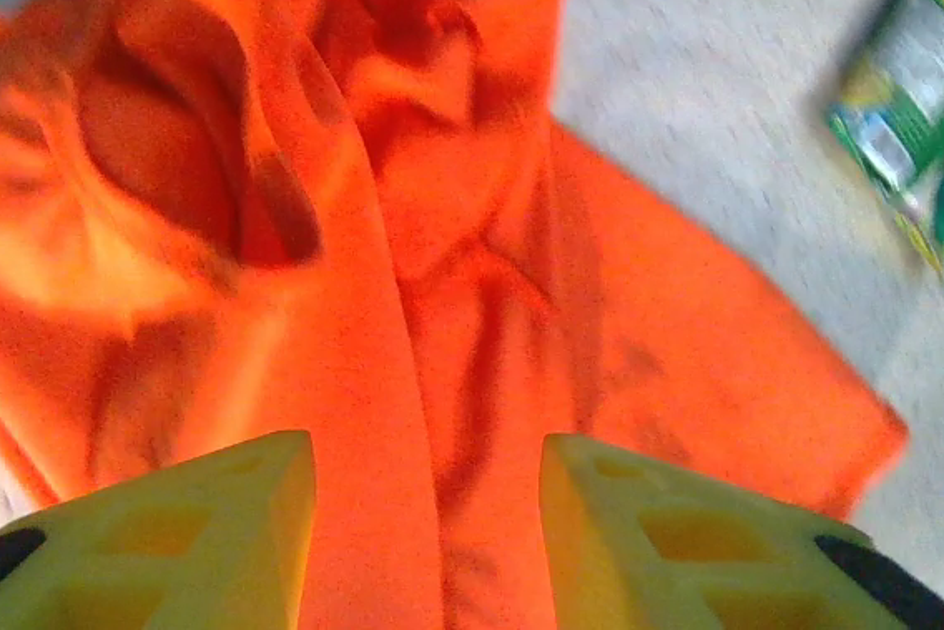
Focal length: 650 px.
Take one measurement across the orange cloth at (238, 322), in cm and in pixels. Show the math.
Physical size: about 24.6 cm
Endpoints: (9, 460), (562, 129)
Size in pixels = sqrt((562 - 9)^2 + (460 - 129)^2) = 644 px
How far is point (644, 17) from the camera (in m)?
0.313
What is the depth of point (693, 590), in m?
0.056
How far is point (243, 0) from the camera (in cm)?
19.7
